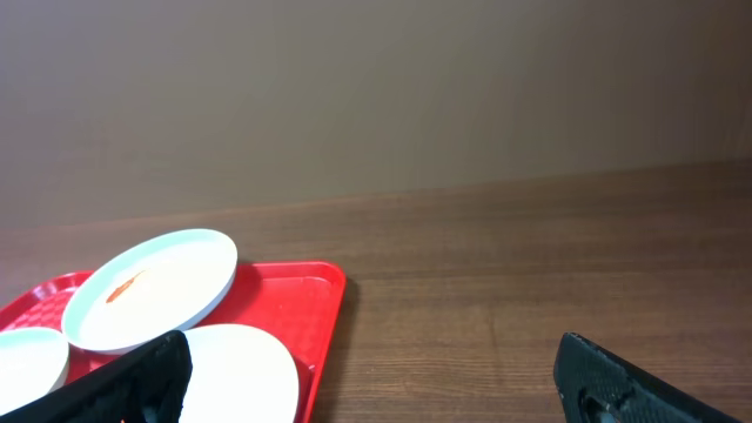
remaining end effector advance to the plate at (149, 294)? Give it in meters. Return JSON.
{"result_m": 0.28}
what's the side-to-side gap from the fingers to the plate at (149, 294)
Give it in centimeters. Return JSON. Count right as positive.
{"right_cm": -26}
